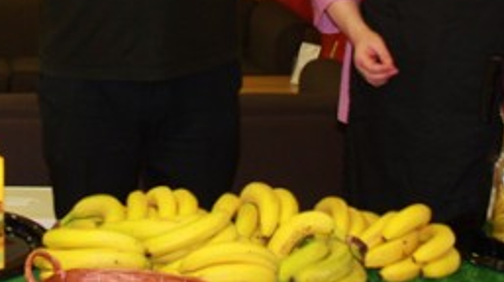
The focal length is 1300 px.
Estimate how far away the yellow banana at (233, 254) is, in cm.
191.0
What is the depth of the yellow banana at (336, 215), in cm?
216.5
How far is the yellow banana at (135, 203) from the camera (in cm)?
215.6
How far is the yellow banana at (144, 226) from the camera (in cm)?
200.2
